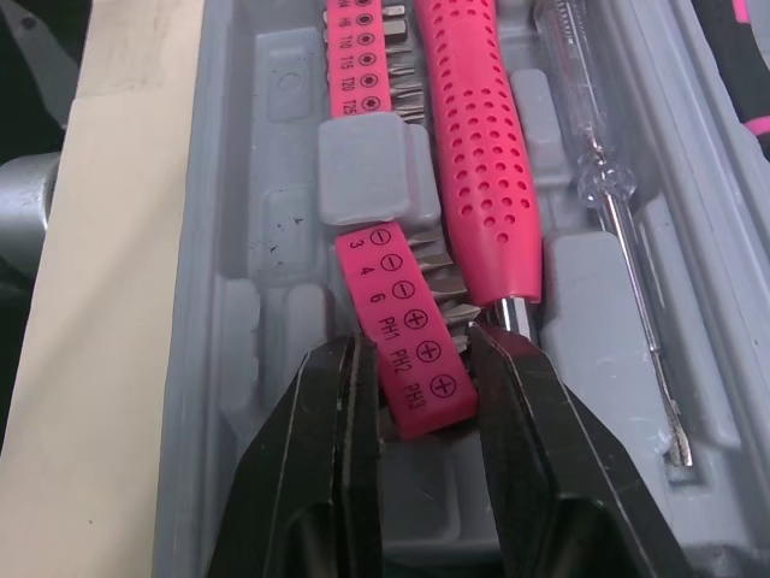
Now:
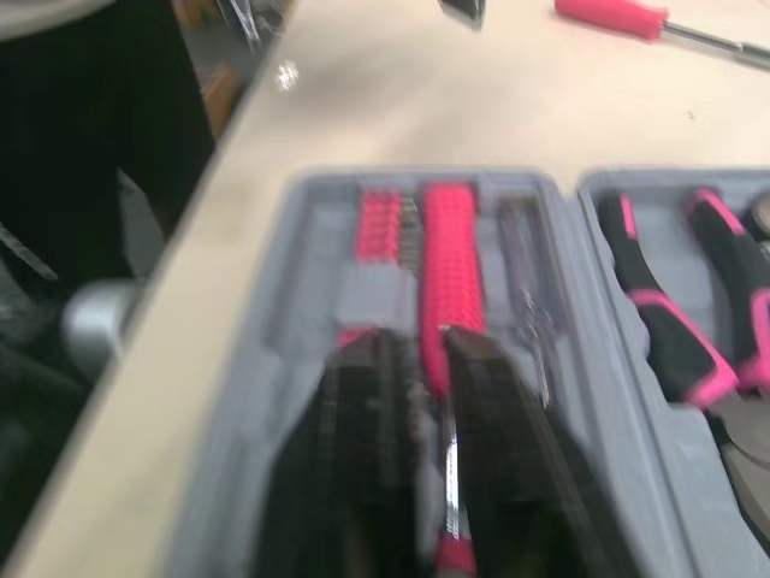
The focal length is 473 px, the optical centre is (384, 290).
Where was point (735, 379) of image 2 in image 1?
out of view
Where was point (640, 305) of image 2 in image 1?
[761, 133]
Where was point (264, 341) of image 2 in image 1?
[222, 267]
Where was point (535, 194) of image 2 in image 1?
out of view
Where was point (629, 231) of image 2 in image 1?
[739, 12]
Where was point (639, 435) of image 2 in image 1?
out of view
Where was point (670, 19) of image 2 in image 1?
out of view
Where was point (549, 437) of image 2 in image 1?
on the gripper
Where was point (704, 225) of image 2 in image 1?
out of view
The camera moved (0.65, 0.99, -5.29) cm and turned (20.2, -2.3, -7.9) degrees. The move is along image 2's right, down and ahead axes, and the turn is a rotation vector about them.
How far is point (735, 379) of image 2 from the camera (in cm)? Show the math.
Same point in image 1: out of view, so can't triangulate
Estimated depth ~ 14.4 cm
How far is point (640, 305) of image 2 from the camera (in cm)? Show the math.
Same point in image 1: (761, 133)
Lens distortion: small
Without the rotation = (761, 133) rotated by (-20.2, 2.3, 7.9) degrees = (786, 356)
Parallax in x = 786 - 640 = 146 px
Pixels from centre = 786 - 384 = 402 px
Depth = (focal length * move right - pixels from centre * move ahead) / parallax = (473 * 0.65 - 402 * (-5.29)) / 146 = (307.45 - (-2126.58)) / 146 = 2434.03 / 146 = 16.7 cm
